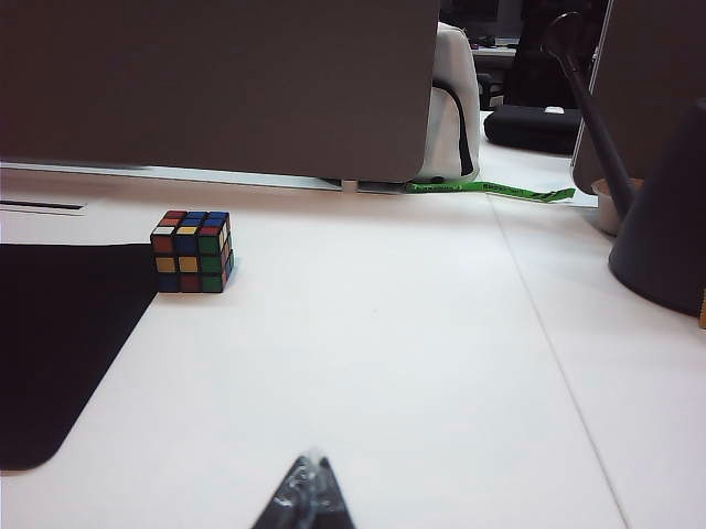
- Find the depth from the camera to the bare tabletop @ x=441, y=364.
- Approx. 378 millimeters.
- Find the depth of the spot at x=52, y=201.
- Approx. 643 millimeters.
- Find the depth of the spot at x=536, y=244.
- Approx. 583 millimeters.
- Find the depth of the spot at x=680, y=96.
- Approx. 605 millimeters.
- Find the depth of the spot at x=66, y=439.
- Approx. 299 millimeters.
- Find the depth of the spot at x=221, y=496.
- Approx. 270 millimeters.
